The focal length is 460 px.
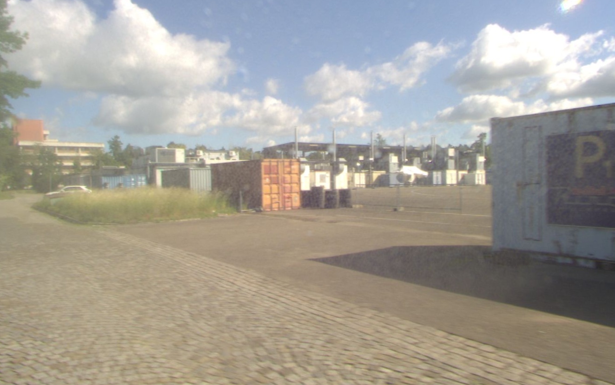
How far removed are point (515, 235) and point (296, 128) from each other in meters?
59.5

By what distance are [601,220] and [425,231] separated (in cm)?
600

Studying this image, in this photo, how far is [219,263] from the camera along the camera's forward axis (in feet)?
28.8

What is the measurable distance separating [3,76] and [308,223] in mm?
23532

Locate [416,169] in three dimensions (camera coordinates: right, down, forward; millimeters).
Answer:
(18989, -3912, 80130)

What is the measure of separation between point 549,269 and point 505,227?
55.5 inches

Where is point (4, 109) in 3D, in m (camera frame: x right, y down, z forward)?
(-19.00, -5.01, 27.98)

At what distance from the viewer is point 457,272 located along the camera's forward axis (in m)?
7.52

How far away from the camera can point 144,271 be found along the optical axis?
797 cm

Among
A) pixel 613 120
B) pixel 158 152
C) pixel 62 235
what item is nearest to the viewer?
pixel 613 120

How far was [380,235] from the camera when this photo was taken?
12331 mm

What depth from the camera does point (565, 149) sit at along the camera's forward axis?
7831mm

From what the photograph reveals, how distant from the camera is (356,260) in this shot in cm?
874

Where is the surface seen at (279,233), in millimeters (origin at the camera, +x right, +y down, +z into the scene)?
(-828, 1121, 13101)

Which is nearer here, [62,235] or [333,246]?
[333,246]

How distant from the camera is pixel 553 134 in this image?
798 cm

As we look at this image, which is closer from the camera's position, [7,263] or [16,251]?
[7,263]

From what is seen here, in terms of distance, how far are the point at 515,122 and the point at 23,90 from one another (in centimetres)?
2878

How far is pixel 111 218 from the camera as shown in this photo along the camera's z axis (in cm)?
1914

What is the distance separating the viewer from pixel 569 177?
7.80 meters

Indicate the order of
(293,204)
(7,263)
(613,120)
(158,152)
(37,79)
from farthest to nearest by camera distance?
(158,152) → (37,79) → (293,204) → (7,263) → (613,120)

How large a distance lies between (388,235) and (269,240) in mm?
3201

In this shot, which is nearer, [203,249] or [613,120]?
[613,120]
